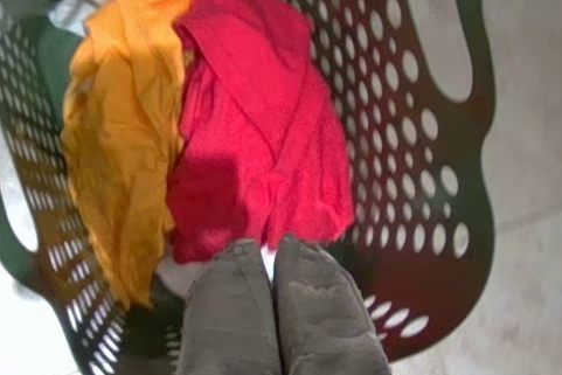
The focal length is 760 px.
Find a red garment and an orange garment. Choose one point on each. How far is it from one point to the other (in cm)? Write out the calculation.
Red garment: at (258, 182), depth ≈ 62.3 cm
Orange garment: at (124, 98), depth ≈ 60.4 cm
Gap across the image ≈ 12.6 cm
Depth gap = 62.3 - 60.4 = 1.9 cm
Total distance = √(gap across the image² + depth gap²) = √(12.6² + 1.9²) = 12.7 cm
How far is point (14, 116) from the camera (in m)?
0.513
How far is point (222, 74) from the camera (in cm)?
59.4
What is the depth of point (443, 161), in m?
0.506
